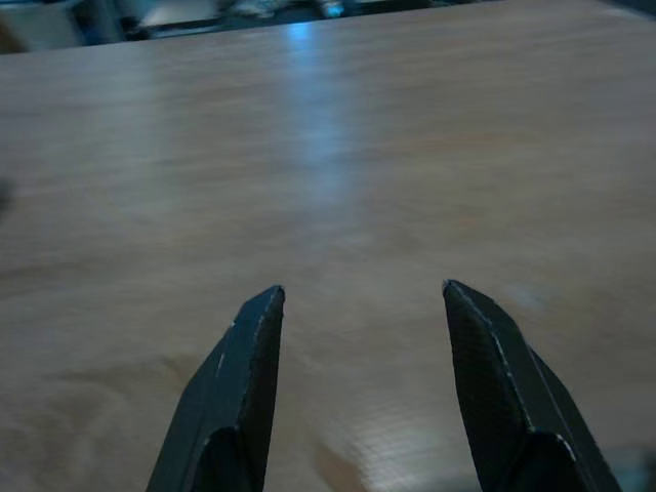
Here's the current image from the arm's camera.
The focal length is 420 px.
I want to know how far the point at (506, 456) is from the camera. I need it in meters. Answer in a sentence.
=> The depth is 0.070 m.
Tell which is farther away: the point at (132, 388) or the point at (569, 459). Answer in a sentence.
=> I think the point at (132, 388).
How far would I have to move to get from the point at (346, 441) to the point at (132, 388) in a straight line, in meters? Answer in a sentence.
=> The distance is about 0.106 m.
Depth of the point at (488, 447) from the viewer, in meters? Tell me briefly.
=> 0.077 m or so.
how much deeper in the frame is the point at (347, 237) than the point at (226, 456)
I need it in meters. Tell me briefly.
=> Roughly 0.217 m farther from the camera.
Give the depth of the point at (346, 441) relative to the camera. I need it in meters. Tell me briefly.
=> Looks like 0.178 m.
